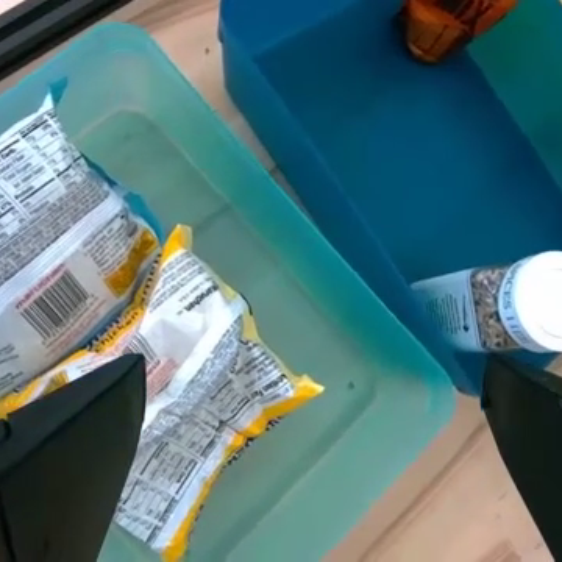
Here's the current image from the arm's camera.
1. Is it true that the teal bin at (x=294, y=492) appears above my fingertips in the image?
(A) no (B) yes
(A)
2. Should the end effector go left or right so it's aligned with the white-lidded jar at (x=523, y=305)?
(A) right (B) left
(A)
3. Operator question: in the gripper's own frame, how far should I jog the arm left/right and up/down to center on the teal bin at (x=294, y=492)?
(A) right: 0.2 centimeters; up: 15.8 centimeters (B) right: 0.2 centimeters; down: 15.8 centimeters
(B)
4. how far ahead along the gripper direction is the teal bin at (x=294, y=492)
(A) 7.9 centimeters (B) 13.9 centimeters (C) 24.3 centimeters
(B)
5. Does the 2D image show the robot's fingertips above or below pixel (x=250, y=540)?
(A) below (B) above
(B)
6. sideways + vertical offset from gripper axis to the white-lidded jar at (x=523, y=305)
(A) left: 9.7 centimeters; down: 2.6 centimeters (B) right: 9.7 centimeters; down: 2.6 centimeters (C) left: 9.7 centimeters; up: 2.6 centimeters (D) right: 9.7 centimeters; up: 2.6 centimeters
(B)
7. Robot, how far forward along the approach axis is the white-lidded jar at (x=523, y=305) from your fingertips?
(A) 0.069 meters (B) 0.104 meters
(B)
